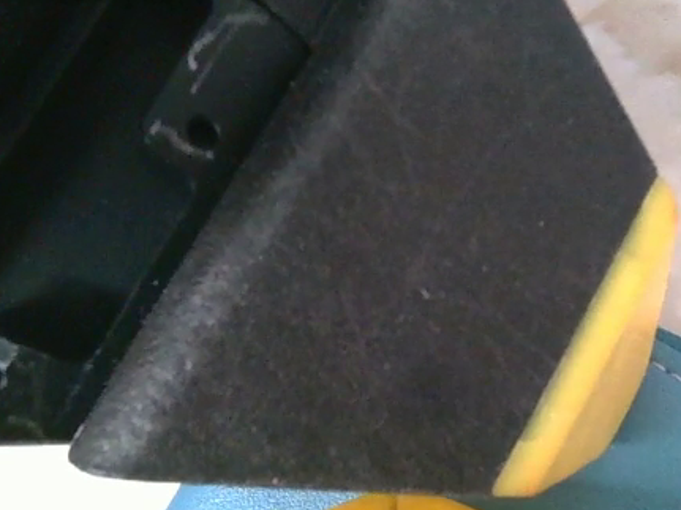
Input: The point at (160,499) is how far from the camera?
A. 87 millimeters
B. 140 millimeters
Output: B
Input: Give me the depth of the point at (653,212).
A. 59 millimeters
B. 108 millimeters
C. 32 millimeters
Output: A
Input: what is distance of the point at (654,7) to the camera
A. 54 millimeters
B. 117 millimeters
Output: B
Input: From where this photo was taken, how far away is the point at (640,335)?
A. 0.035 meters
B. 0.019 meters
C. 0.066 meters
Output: C
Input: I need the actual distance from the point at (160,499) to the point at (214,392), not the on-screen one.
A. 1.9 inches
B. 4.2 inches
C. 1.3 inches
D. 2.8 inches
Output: B
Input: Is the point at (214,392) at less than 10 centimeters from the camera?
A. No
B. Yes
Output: B
